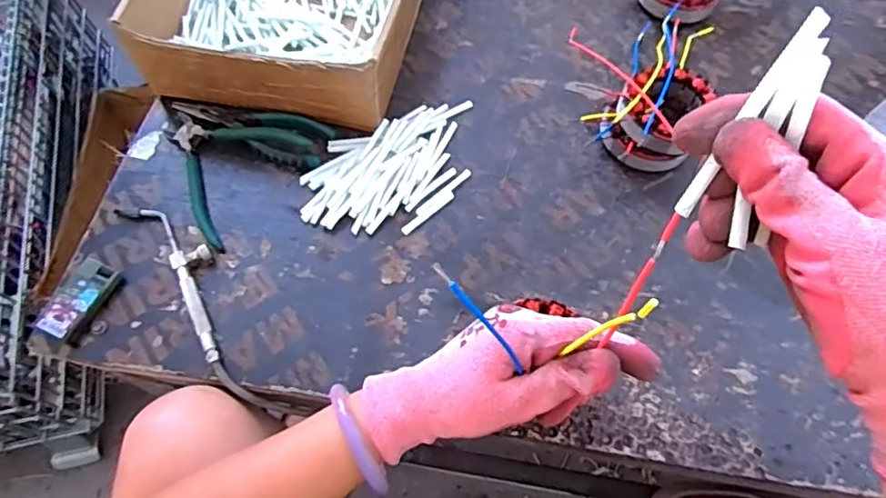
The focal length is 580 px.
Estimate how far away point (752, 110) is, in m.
0.220
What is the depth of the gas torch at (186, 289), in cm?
49.6
